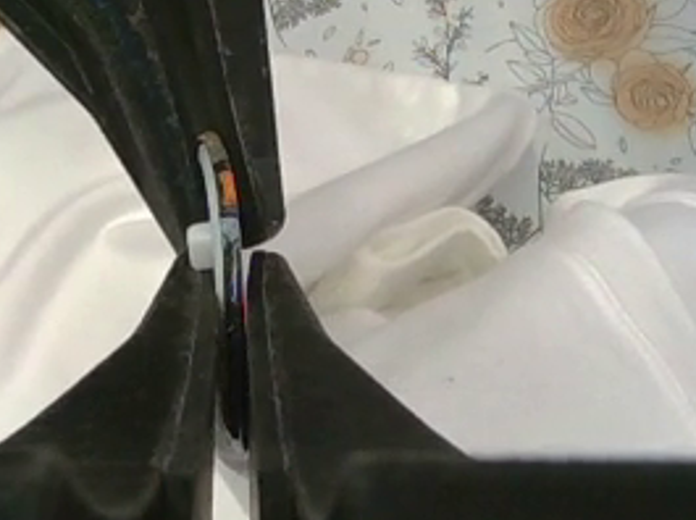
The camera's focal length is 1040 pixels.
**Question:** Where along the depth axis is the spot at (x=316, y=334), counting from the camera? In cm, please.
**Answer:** Its depth is about 11.1 cm.

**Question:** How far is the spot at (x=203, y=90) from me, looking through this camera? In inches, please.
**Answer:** It's 5.4 in away.

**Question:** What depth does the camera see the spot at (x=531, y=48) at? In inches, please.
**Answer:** Maybe 15.7 in.

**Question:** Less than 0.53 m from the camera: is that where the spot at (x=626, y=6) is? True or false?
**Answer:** True.

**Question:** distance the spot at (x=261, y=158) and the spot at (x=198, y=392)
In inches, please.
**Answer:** About 2.2 in, straight-line.

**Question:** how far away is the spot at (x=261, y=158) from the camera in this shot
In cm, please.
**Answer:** Looks like 14.3 cm.

